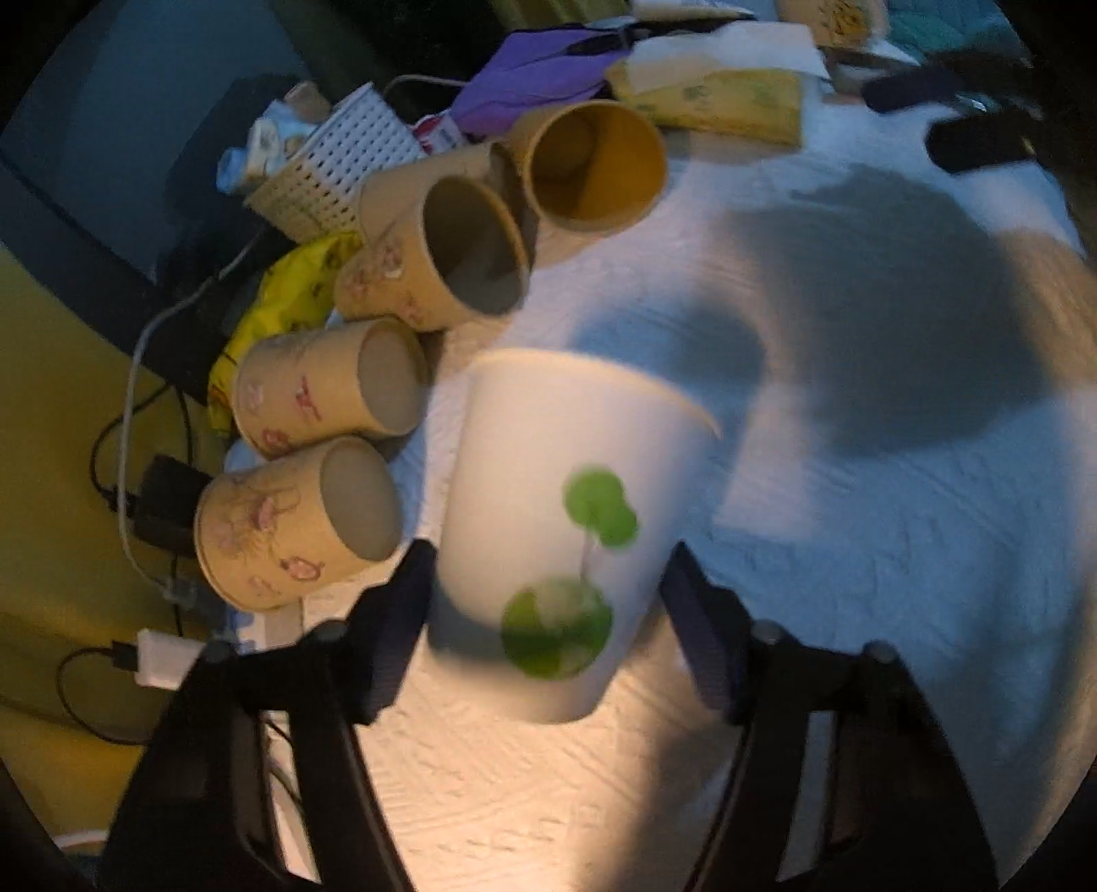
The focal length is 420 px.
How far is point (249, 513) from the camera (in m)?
0.14
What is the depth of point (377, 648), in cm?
6.9
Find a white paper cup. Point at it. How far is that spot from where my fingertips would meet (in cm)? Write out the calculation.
Where the fingertips would meet: at (544, 554), depth ~ 13.1 cm
White paper cup: at (581, 456), depth ~ 8.0 cm
Ahead = object depth - fingertip depth = 8.0 - 13.1 = -5.1 cm
Right of the fingertips ~ 0.7 cm
Down from the fingertips ~ -3.3 cm
Straight-line distance = sqrt(ahead**2 + right**2 + down**2) = sqrt((-5.1)**2 + 0.7**2 + (-3.3)**2) = 6.1 cm
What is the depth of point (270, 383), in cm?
16.0
